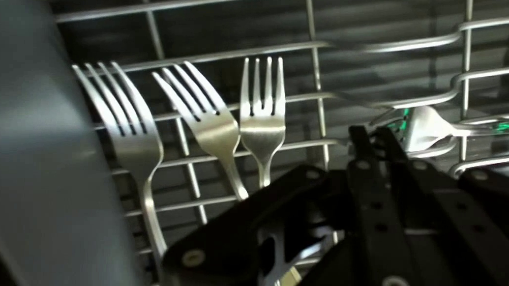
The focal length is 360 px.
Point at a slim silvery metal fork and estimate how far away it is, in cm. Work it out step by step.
Pixel: (262, 114)
Edges: (240, 122), (284, 122)
Span in pixels = 284 − 240 = 44 px
True span ≈ 2.6 cm
Distance = focal length × true span ÷ span in pixels = 360 × 2.6 ÷ 44 = 21.3 cm
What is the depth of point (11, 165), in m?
0.127
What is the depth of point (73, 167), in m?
0.174
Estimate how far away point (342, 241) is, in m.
0.095
